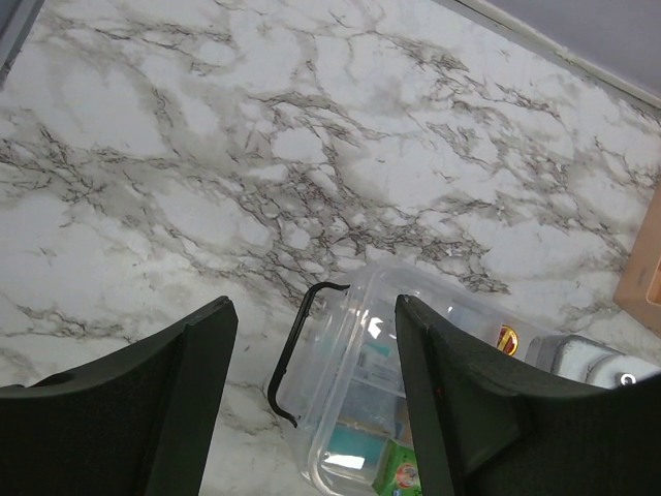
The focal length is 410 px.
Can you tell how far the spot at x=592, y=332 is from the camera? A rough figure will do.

I'd say 0.50 metres.

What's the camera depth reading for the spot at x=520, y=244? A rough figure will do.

Roughly 0.48 metres.

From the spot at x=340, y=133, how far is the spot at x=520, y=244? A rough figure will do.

roughly 0.25 metres

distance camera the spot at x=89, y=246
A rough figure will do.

It's 0.35 metres away.

